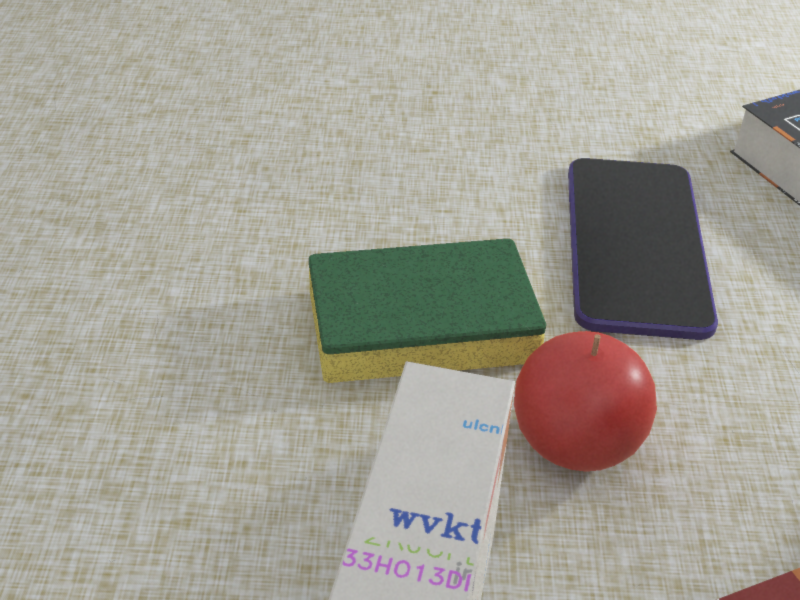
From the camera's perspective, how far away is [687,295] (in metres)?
0.561

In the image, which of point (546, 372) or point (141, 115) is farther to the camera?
point (141, 115)

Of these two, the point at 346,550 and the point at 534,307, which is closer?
the point at 346,550

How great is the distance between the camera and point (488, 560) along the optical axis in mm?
440

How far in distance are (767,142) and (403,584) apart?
16.96 inches

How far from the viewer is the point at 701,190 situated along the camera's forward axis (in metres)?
0.647

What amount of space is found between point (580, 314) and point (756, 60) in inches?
12.80

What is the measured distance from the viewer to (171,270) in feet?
1.894

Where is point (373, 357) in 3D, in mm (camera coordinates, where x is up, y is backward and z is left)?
(-27, -509, 12)

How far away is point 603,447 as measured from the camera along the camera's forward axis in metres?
0.449

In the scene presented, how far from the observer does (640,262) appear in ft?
1.904

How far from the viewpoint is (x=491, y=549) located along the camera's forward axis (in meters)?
0.449

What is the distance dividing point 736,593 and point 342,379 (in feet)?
0.663

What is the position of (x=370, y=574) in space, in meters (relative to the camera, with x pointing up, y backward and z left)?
(-0.083, -0.326, 0.009)

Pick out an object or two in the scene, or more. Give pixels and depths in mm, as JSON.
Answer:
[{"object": "phone", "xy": [638, 251], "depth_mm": 587}]

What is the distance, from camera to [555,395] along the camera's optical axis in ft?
1.475

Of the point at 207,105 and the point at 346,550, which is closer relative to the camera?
the point at 346,550

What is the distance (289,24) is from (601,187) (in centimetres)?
28.7
